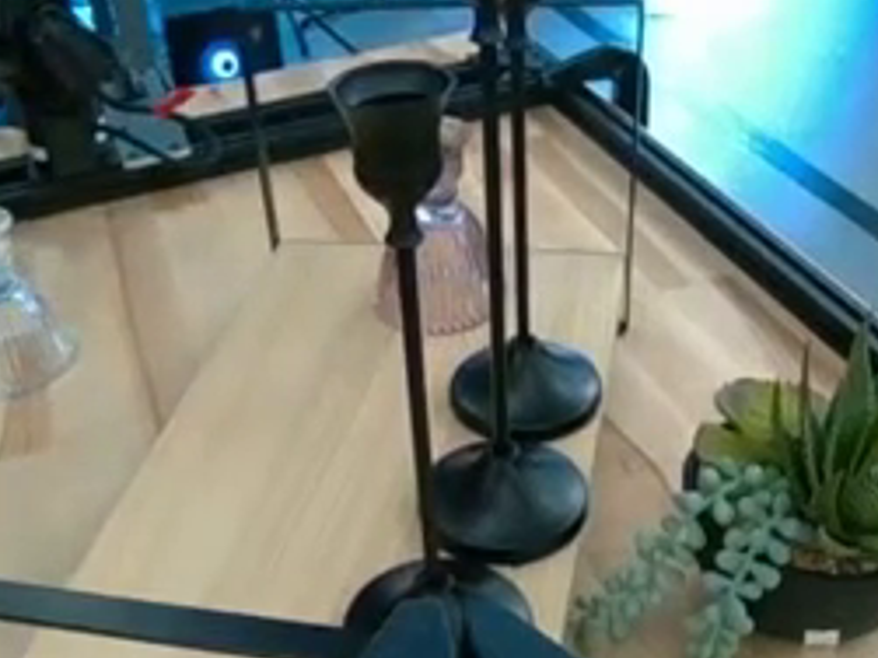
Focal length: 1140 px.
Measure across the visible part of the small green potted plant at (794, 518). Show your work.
Real size ≈ 10.6 cm
Opposite edges: (741, 383), (841, 637)
Size in the image = √((841 − 741)² + (637 − 383)²) = 273 px
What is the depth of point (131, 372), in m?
0.649
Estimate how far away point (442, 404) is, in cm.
53.1
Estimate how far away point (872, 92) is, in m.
2.788
